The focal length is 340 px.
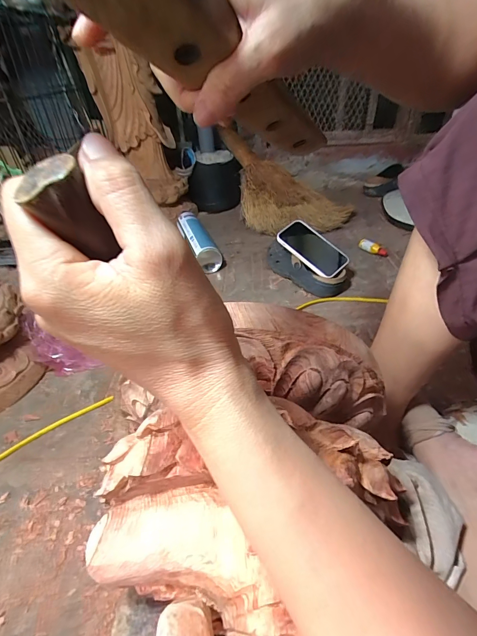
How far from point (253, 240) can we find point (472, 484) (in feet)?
2.451

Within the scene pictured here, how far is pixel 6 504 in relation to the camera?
1.365 ft

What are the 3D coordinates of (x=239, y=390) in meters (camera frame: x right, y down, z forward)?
(0.000, 0.029, 0.134)

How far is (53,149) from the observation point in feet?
3.810

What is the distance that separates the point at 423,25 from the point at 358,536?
0.324 metres

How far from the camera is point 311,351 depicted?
0.255 meters

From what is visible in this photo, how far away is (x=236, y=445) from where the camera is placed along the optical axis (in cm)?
12.9

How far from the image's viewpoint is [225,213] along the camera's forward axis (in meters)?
1.113

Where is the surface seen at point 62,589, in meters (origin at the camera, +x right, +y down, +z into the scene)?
(-0.181, 0.279, 0.347)

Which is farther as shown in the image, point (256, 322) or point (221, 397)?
point (256, 322)

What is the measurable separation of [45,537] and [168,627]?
0.996 feet

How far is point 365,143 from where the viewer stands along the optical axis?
1.162m

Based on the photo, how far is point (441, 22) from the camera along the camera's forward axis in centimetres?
25.0

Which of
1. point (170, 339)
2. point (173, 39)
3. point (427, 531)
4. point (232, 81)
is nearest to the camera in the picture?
point (170, 339)

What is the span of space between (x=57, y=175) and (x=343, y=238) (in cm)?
90.2

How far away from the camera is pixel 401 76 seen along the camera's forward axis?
0.255 metres

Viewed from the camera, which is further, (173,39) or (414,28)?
(414,28)

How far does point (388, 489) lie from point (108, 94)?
3.253ft

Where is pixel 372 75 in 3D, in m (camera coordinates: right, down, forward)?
(0.096, -0.174, 0.243)

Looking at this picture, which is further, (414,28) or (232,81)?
(414,28)

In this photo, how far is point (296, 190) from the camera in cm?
98.9

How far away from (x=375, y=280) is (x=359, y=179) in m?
0.621

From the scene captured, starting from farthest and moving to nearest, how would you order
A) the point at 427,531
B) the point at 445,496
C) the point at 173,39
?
the point at 445,496, the point at 427,531, the point at 173,39
